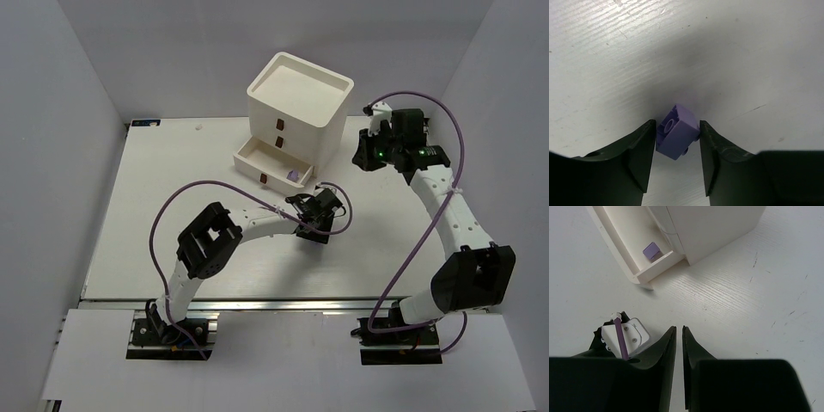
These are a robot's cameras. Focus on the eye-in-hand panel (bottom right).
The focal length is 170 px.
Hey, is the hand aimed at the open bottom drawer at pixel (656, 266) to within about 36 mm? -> nope
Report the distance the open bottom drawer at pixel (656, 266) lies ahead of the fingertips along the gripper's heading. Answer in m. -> Still 0.191 m.
